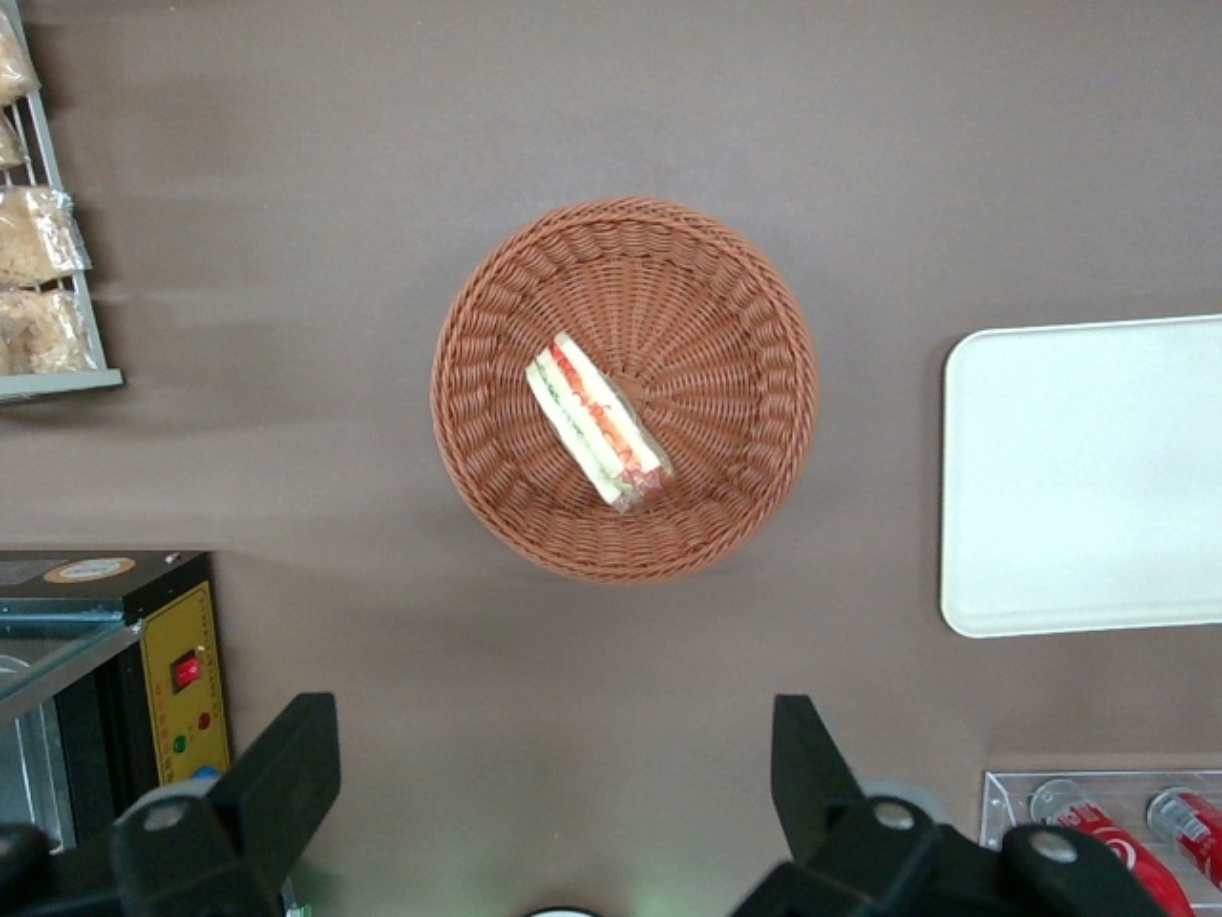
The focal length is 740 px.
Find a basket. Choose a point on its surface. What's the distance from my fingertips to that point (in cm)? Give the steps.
Where the fingertips would meet: at (561, 705), depth ≈ 16.3 cm
Basket: at (669, 297), depth ≈ 59.0 cm
Forward = object depth - fingertip depth = 59.0 - 16.3 = 42.7 cm
Right of the fingertips ≈ 5.4 cm
Down from the fingertips ≈ -18.9 cm
Straight-line distance = √(forward² + right² + down²) = √(42.7² + 5.4² + (-18.9)²) = 47.0 cm
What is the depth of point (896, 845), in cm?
9.8
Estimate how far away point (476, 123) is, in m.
0.57
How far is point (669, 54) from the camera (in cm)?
56.5
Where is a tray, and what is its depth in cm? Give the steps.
Position in the image: (1083, 428)
Edge pixels: (1081, 325), (1081, 629)
Apparent size = 629 - 325 = 304 px
Real size ≈ 26.3 cm
Distance = focal length × real size / apparent size = 740 × 26.3 / 304 = 64.0 cm
